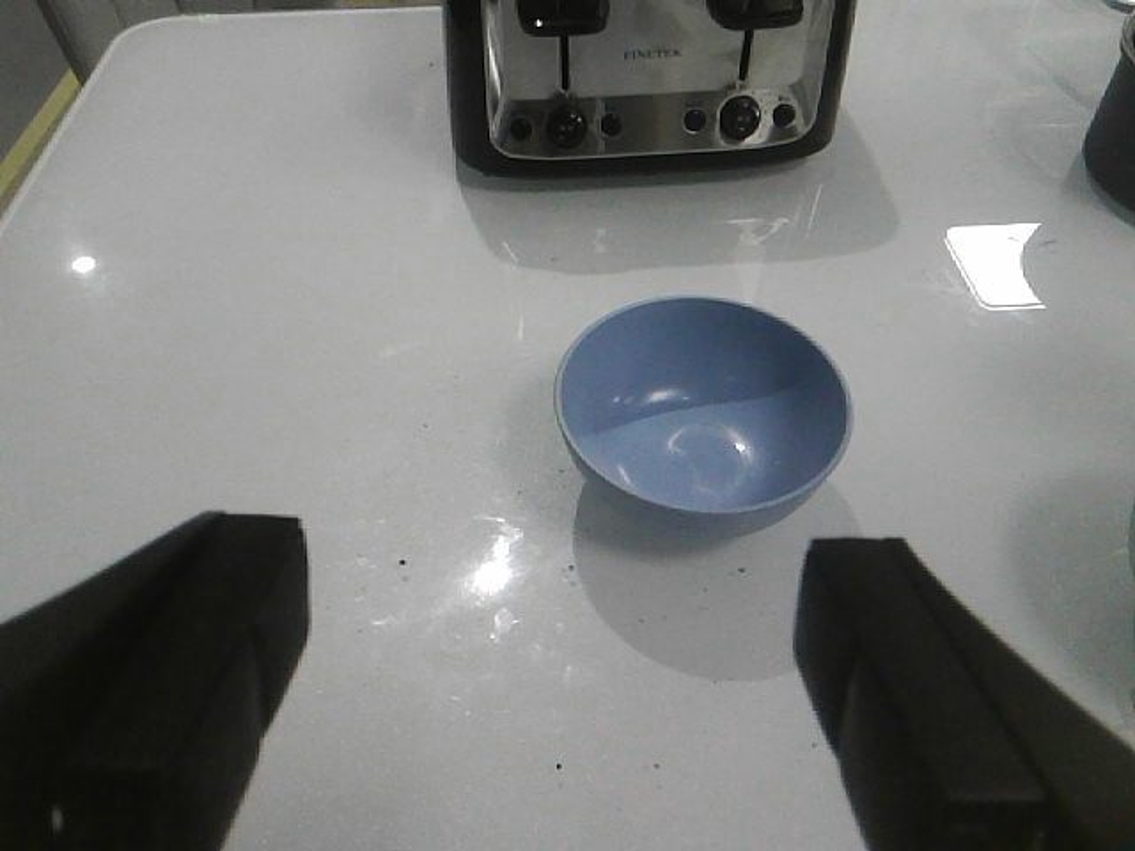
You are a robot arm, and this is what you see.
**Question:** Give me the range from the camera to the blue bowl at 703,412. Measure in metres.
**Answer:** 0.45 m

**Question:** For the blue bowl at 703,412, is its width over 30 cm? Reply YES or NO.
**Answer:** NO

